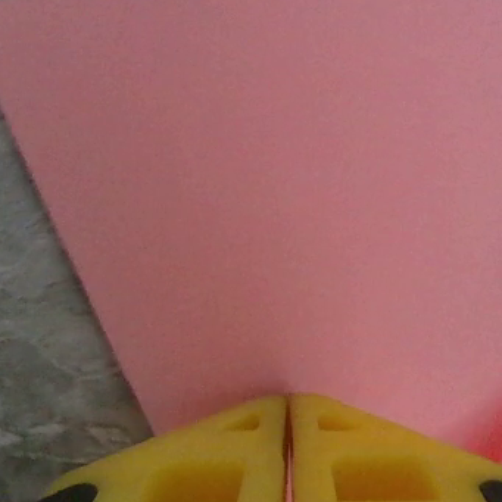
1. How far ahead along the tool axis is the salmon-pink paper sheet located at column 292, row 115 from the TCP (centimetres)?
It's 2.5 centimetres.
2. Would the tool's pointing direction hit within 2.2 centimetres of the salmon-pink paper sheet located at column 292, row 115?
no
